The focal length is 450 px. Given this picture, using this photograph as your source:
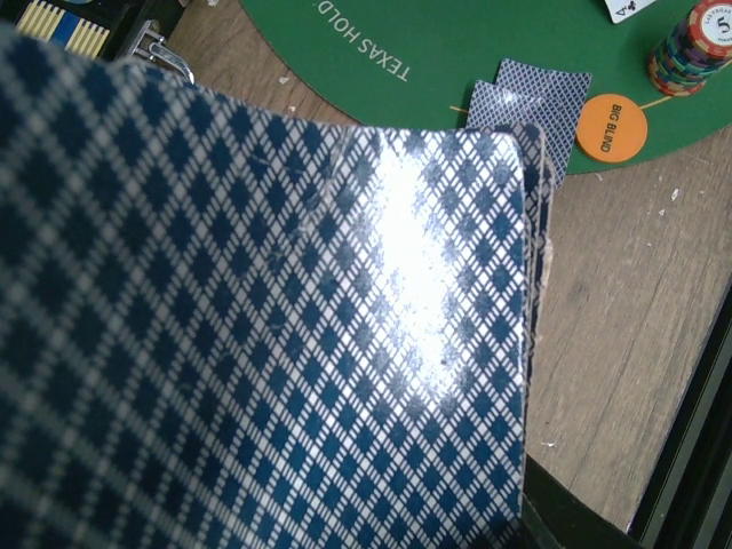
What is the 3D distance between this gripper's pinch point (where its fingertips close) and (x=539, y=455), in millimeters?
235

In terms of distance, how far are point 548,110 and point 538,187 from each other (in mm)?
288

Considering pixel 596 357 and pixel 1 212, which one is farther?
pixel 596 357

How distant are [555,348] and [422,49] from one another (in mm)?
226

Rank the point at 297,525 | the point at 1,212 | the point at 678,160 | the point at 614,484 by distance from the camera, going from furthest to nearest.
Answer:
the point at 678,160 > the point at 614,484 > the point at 297,525 > the point at 1,212

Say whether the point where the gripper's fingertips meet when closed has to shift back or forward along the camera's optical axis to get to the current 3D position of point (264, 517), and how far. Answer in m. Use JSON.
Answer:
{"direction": "back", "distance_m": 0.045}

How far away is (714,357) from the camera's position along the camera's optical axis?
0.958 ft

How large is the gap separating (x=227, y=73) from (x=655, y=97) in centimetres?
30.3

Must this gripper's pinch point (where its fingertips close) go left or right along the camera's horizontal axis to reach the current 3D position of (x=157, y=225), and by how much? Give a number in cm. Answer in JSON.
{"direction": "left", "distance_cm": 2.1}

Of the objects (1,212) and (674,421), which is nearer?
(1,212)

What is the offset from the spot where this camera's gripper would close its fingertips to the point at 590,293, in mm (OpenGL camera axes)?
(146, 25, -202)

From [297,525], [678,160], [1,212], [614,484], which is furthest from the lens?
[678,160]

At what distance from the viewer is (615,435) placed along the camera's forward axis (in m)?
0.288

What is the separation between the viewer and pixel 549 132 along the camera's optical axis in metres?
0.298

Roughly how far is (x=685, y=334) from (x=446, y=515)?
0.311 meters

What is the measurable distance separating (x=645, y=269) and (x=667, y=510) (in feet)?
0.510

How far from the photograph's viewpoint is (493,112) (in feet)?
0.992

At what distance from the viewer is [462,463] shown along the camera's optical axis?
0.176 feet

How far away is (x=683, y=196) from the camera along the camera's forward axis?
0.992 ft

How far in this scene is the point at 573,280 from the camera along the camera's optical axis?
0.299m

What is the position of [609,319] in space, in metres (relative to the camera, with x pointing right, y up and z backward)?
(0.158, -0.027, -0.295)

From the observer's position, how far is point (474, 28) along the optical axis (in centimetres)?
31.6

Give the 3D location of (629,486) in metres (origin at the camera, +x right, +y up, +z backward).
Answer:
(0.166, -0.134, -0.284)

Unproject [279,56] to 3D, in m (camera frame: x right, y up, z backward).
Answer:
(-0.065, 0.159, -0.319)

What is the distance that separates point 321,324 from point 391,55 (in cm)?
31.2

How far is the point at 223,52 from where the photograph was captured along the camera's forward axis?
1.059 feet

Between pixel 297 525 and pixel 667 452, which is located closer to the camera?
pixel 297 525
